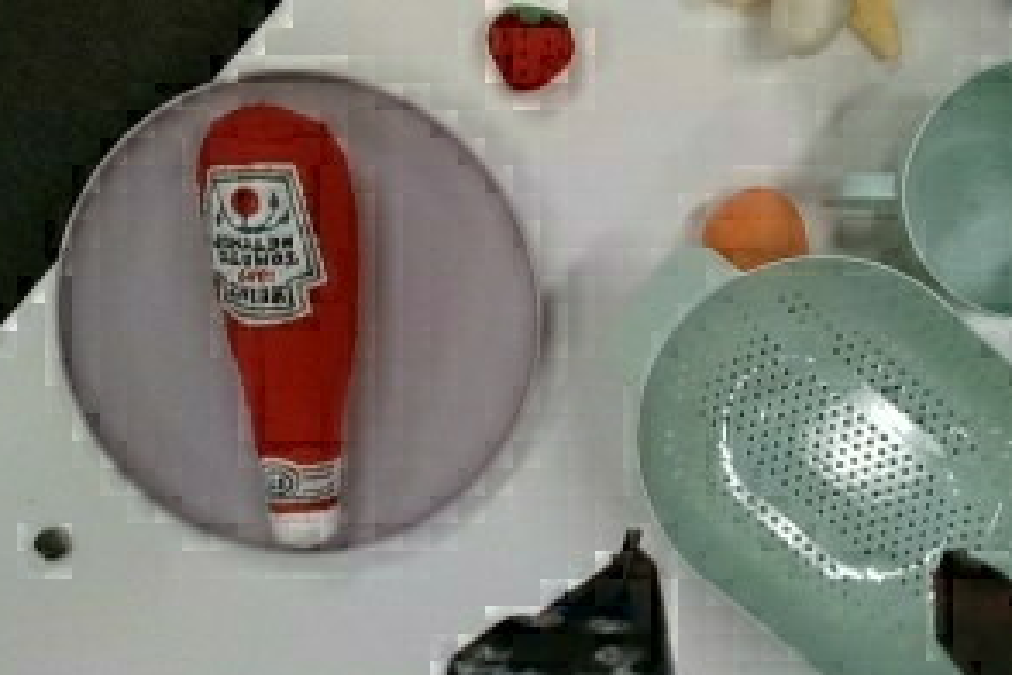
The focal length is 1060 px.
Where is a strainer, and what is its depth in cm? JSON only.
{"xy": [886, 466], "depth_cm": 54.7}
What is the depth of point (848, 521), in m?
0.549
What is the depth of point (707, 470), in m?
0.544
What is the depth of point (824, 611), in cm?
54.2
